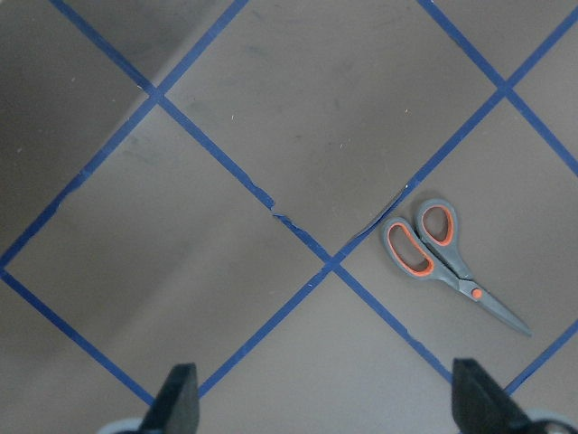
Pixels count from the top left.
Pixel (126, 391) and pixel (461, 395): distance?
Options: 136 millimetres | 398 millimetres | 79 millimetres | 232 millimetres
398 millimetres
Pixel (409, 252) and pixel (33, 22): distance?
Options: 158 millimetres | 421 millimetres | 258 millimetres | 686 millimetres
421 millimetres
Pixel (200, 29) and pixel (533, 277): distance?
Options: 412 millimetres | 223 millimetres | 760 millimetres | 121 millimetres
412 millimetres
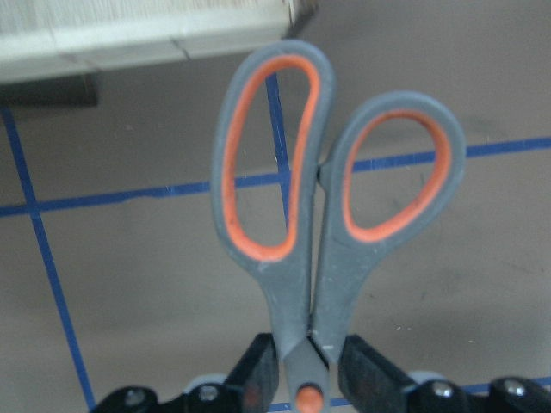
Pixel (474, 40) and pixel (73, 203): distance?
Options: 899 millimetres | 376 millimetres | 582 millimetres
376 millimetres
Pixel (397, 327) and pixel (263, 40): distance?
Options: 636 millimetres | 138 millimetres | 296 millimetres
296 millimetres
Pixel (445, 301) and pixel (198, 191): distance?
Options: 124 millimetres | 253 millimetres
253 millimetres
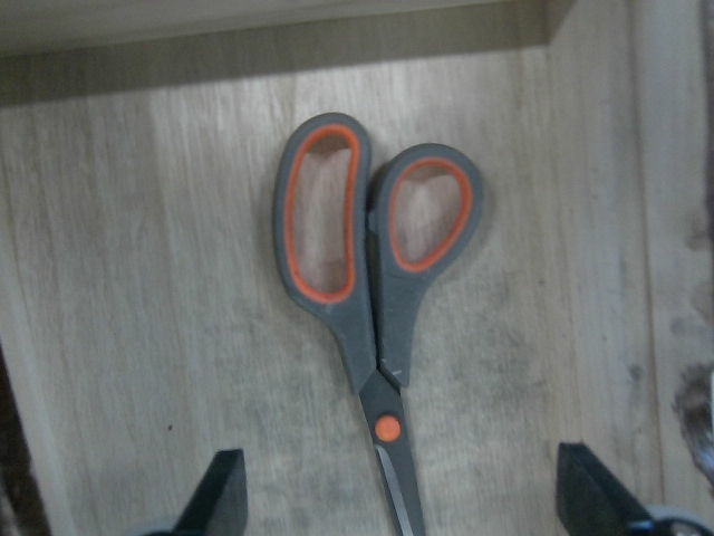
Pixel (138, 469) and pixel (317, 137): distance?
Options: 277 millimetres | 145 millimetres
145 millimetres
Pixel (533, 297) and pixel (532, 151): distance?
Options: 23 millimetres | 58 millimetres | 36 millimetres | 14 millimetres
58 millimetres
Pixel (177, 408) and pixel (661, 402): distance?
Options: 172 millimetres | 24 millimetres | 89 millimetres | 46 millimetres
172 millimetres
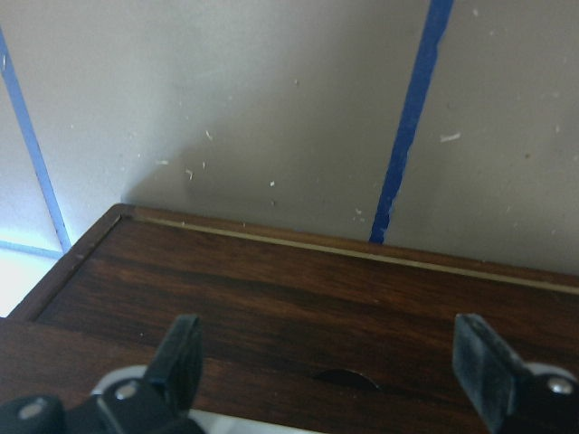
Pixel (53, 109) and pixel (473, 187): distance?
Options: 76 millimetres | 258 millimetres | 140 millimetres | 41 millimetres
258 millimetres
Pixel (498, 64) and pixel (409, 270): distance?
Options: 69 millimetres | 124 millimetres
124 millimetres
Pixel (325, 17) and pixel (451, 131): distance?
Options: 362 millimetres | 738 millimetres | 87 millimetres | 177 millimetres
87 millimetres
